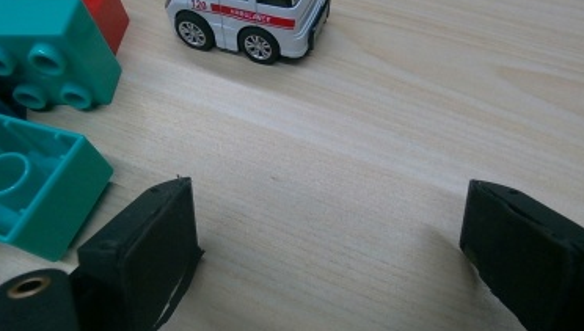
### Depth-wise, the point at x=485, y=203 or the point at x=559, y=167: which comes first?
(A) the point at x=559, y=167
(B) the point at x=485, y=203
(B)

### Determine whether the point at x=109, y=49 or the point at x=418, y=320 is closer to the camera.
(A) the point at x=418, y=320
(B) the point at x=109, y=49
(A)

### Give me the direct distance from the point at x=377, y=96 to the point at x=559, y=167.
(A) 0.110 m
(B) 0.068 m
(B)

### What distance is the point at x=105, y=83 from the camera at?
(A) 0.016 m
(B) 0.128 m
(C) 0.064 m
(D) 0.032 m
(B)

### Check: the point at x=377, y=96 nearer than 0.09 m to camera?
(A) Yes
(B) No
(B)

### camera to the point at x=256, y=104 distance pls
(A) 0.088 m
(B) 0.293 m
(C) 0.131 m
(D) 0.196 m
(C)

